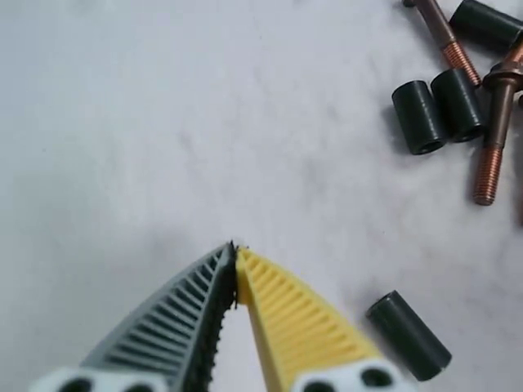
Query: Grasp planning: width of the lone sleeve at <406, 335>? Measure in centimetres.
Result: 1.7 centimetres.
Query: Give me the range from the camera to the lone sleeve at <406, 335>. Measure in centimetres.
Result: 15.2 centimetres.
